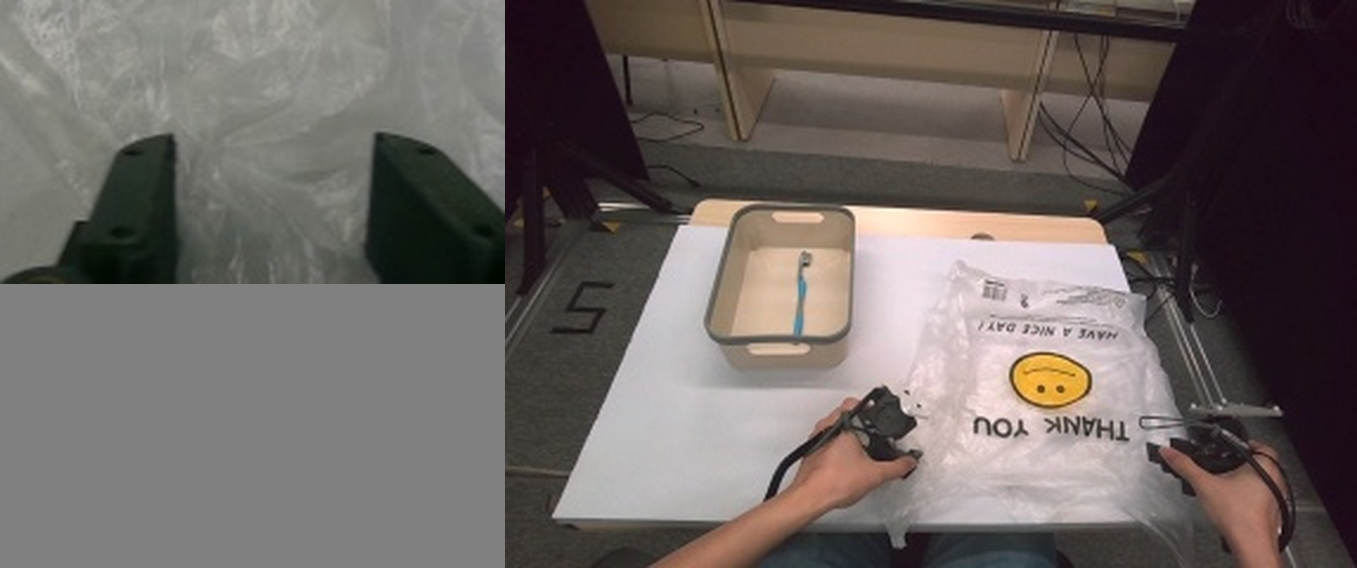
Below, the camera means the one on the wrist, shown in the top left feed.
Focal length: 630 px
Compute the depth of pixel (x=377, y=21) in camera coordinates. 5 in
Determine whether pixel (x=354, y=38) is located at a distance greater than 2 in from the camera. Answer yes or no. yes
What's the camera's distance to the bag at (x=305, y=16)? 5 in
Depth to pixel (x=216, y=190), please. 4 in
